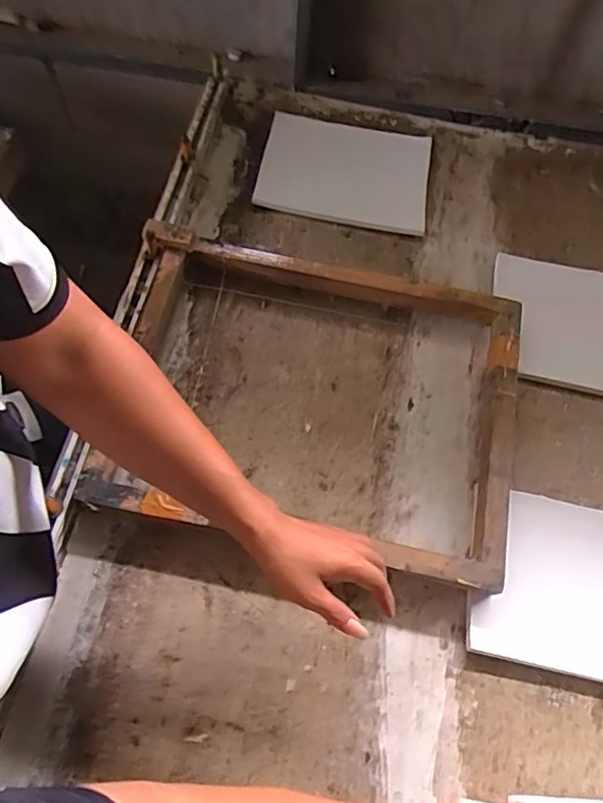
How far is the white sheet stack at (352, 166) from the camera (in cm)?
94.4
